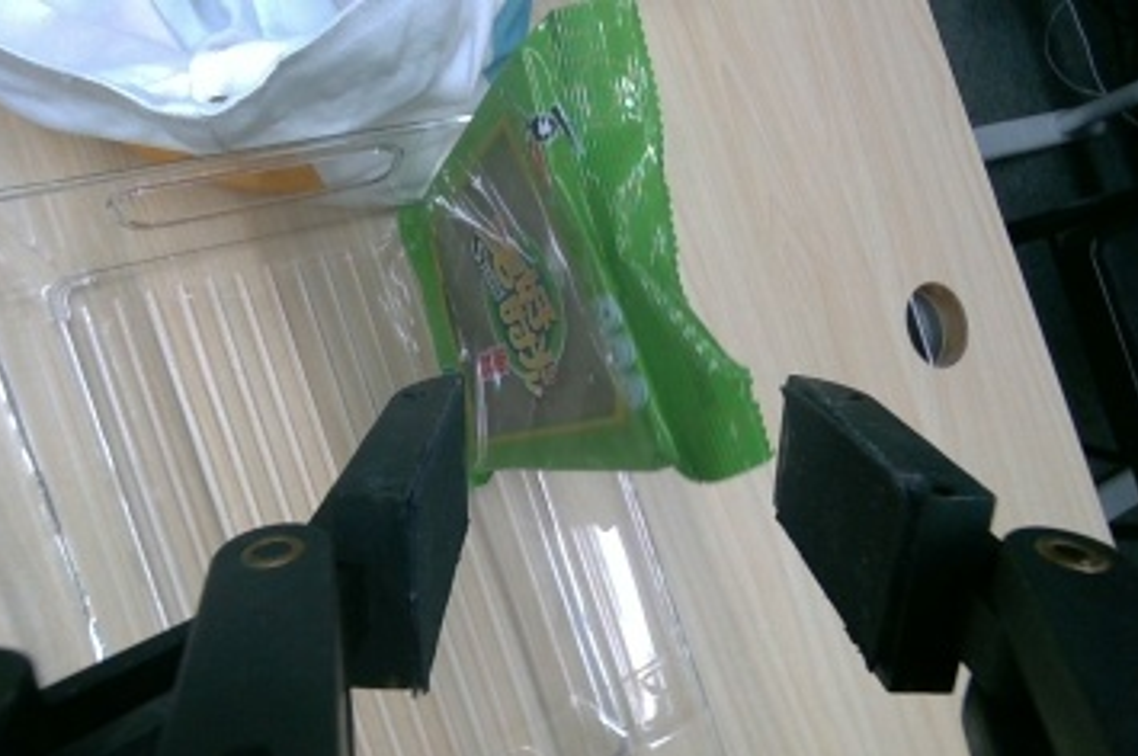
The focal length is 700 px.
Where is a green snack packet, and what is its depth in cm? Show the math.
Position in the image: (607, 389)
Endpoints: (502, 70), (625, 468)
Span in the image = √((625 − 502)² + (468 − 70)²) = 417 px
True span ≈ 10.5 cm
Depth = focal length × true span ÷ span in the image = 700 × 10.5 ÷ 417 = 17.6 cm
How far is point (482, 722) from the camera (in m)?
0.278
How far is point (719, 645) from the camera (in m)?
0.323
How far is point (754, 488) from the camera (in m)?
0.339
